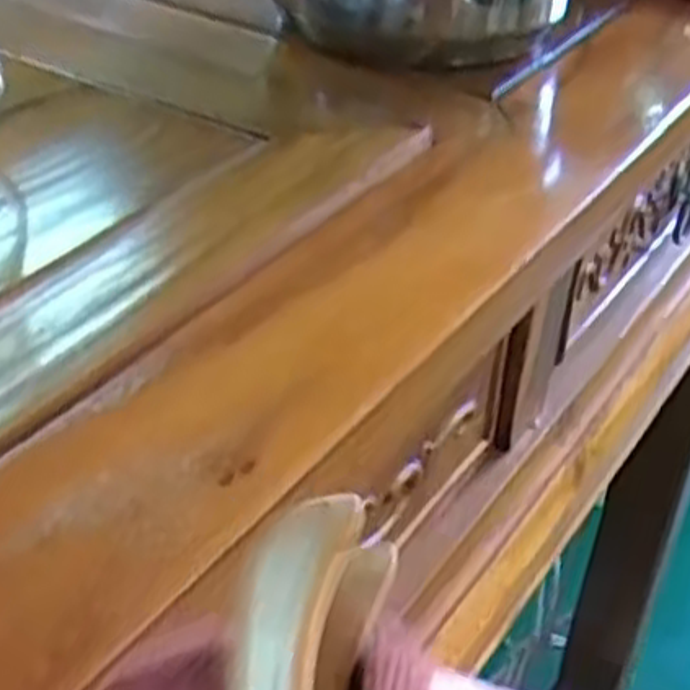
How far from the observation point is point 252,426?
29.6 cm

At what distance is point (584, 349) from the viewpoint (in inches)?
22.11

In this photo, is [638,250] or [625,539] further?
[625,539]

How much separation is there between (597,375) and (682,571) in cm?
91.7

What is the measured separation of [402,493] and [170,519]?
0.481 ft

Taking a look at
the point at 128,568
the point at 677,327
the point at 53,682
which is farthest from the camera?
the point at 677,327

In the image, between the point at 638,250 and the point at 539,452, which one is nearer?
the point at 539,452

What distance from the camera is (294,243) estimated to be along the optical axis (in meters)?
0.367

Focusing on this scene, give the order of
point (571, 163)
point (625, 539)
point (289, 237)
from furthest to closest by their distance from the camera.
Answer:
1. point (625, 539)
2. point (571, 163)
3. point (289, 237)

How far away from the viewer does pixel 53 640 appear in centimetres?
24.1

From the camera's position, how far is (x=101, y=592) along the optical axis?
25.2 cm

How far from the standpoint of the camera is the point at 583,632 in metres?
1.057

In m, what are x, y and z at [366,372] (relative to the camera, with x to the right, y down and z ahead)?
(0.006, 0.008, 0.322)

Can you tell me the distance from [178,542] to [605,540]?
811 millimetres

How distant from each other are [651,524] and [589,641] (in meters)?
0.140

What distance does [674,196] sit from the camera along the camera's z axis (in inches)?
23.46

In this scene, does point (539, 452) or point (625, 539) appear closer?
point (539, 452)

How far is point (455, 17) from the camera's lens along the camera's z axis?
0.515 meters

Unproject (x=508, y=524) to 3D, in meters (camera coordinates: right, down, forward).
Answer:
(0.072, 0.079, 0.488)

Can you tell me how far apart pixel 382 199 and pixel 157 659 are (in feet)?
0.781

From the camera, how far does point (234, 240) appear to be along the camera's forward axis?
363mm

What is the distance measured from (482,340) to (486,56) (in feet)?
0.572

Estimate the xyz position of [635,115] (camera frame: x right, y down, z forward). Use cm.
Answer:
(14.3, -11.4, 54.0)
